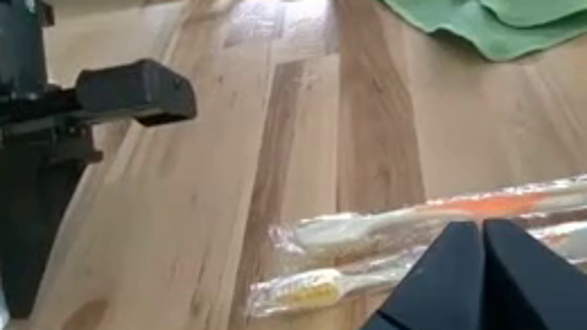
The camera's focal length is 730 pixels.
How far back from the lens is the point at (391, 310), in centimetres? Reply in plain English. In this image, the depth of the point at (391, 310) is roughly 7.5 cm.
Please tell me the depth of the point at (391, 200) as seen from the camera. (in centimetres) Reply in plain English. Measured from the camera, the point at (391, 200) is 35.3 cm away.
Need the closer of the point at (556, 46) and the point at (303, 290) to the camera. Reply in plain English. Depth-wise, of the point at (556, 46) and the point at (303, 290), the nearer is the point at (303, 290).
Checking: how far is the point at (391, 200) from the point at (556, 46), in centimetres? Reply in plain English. distance from the point at (391, 200) to the point at (556, 46) is roughly 16.9 cm
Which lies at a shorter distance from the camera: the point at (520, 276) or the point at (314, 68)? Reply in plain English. Between the point at (520, 276) and the point at (314, 68), the one closer to the camera is the point at (520, 276).
